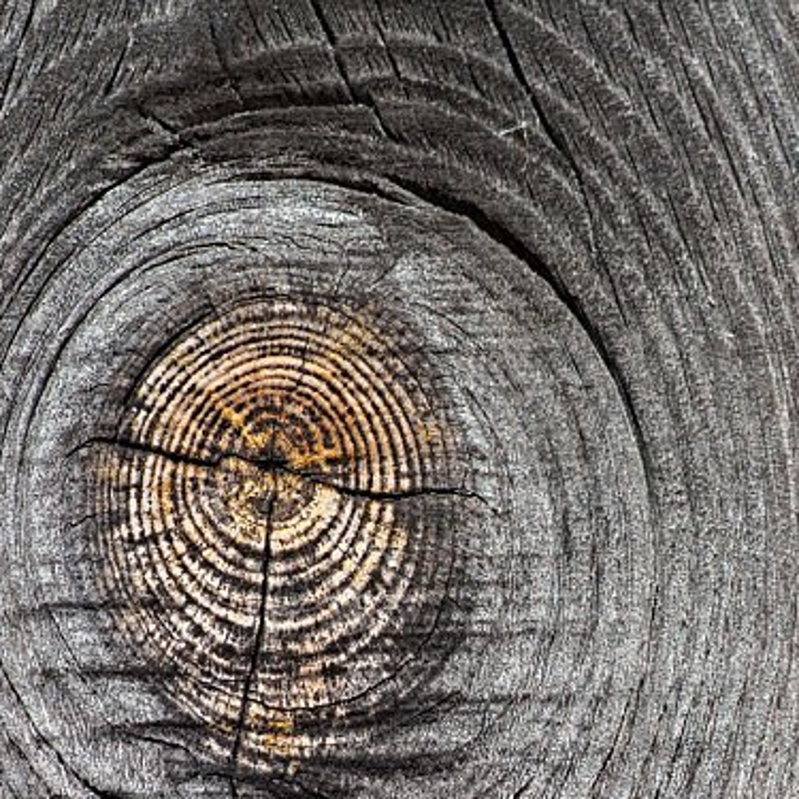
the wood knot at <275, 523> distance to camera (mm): 152
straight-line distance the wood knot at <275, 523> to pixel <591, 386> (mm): 26
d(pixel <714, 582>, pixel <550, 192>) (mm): 32
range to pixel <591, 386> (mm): 155
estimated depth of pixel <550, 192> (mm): 155
